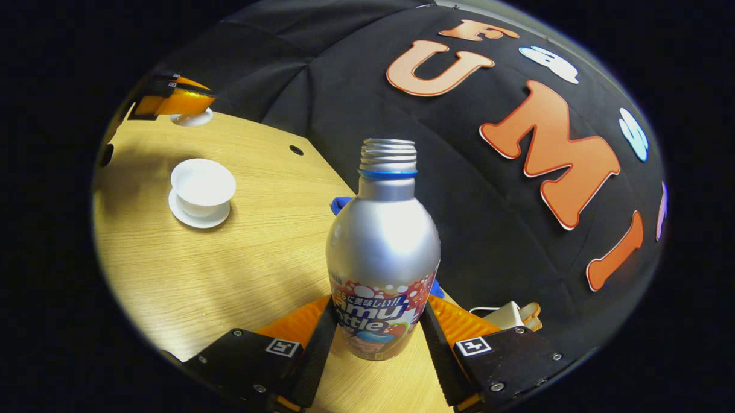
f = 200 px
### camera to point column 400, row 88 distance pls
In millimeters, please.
It's about 489 millimeters away.

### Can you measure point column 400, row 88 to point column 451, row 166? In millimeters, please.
Somewhere around 317 millimeters.

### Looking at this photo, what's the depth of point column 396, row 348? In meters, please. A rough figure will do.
0.11 meters or so.

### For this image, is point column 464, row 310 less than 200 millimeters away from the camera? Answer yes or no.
yes

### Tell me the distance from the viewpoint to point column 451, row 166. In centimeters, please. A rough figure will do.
Roughly 45 centimeters from the viewpoint.

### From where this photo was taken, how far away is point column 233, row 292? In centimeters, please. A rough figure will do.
16 centimeters, roughly.

